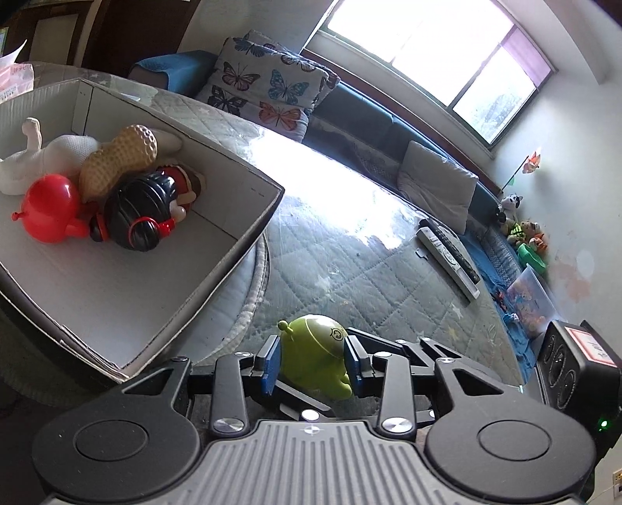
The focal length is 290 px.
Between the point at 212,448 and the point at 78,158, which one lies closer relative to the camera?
the point at 212,448

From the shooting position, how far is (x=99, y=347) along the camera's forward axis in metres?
0.134

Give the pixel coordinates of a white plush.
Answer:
(43, 155)

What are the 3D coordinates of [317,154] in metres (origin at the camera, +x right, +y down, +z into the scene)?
(0.007, -0.220, 0.506)

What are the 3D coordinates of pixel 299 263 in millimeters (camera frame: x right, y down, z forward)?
(-14, -9, 280)

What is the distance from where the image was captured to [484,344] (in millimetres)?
377

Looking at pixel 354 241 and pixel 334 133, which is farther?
pixel 334 133

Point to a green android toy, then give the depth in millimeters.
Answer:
(317, 356), 162 millimeters

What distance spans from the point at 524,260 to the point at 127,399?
2.138 metres

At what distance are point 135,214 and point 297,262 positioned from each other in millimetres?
160

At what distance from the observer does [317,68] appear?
125.0 centimetres

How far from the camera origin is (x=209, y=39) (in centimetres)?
129.2

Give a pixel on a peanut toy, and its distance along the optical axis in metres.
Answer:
(121, 159), 0.163 metres

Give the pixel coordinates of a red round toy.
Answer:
[49,212]

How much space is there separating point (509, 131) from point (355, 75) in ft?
5.708

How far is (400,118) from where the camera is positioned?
183.2 cm

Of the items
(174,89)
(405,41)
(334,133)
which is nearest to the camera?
(174,89)

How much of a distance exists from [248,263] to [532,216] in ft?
7.909

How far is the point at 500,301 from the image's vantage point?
142.0 centimetres

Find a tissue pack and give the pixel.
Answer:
(16, 76)

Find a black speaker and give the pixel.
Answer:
(575, 369)

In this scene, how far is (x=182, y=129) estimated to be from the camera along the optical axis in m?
0.210

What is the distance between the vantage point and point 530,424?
0.161ft
